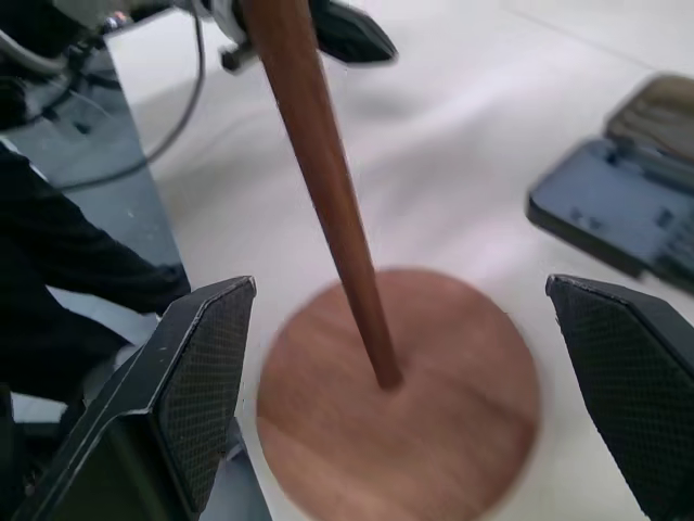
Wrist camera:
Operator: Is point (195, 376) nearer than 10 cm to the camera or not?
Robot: Yes
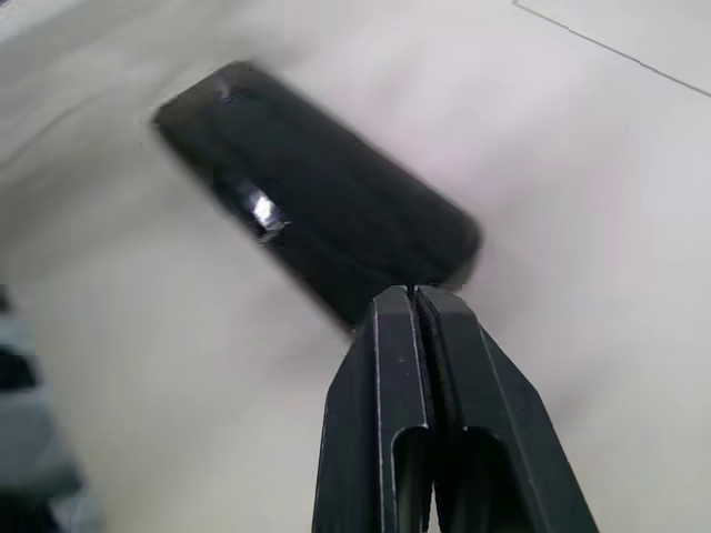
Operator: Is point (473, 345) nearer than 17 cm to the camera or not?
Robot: Yes
